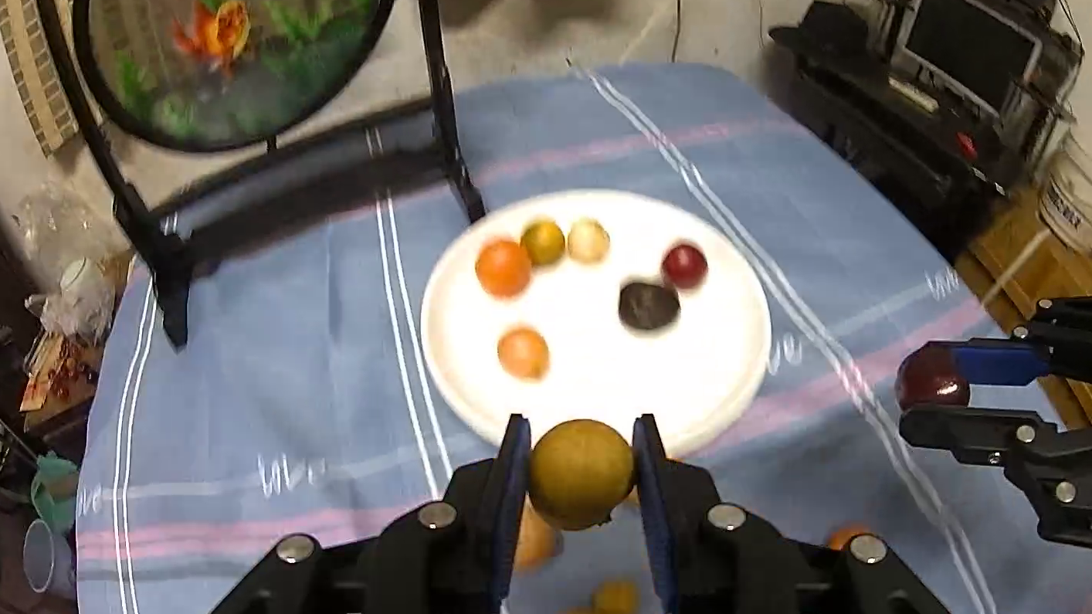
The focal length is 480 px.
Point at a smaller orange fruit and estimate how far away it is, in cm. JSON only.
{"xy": [503, 266], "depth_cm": 35.4}
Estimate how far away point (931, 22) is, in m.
0.92
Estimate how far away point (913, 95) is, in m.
0.86
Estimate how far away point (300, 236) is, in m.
0.43
